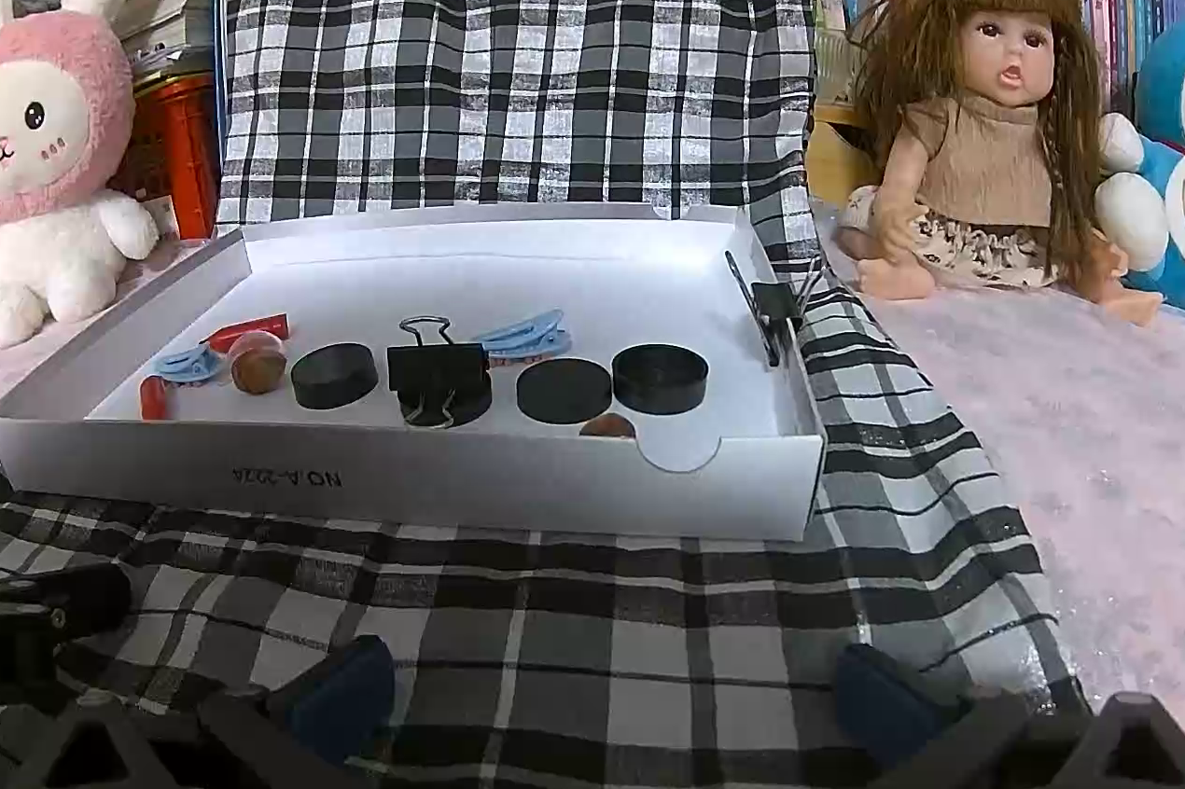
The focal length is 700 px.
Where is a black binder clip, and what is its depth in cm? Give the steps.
Pixel: (443, 387)
Edge pixels: (389, 376), (488, 366)
Span in pixels = sqrt((488 - 389)^2 + (376 - 366)^2) = 100 px
Physical span: about 3.5 cm
Distance = focal length * physical span / span in pixels = 700 * 3.5 / 100 = 24.5 cm
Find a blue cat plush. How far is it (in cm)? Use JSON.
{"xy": [1169, 194], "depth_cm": 32.0}
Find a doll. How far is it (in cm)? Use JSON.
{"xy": [978, 84], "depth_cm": 31.4}
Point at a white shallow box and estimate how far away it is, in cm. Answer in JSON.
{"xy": [733, 472], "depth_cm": 17.7}
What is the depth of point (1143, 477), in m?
0.22
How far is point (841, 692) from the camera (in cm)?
13.2
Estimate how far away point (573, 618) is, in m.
0.17
